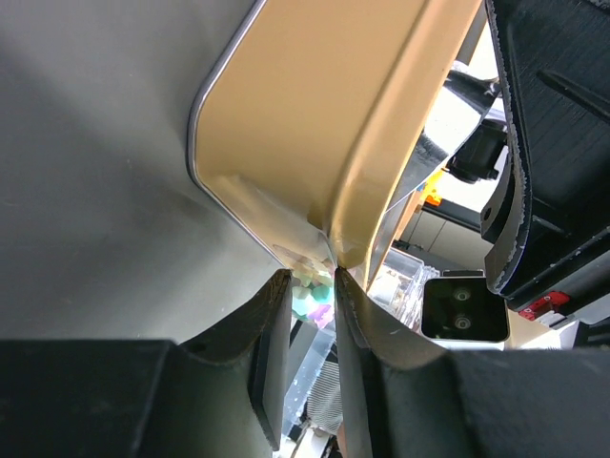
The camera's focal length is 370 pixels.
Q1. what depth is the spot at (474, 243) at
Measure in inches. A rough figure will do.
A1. 165

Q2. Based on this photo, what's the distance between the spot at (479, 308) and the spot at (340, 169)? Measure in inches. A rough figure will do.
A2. 5

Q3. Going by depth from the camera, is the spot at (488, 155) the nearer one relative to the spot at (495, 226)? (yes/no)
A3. no

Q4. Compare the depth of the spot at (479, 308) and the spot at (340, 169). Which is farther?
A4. spot at (479, 308)

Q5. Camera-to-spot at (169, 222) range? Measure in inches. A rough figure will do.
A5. 4

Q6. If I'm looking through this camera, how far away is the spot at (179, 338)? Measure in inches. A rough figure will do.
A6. 6

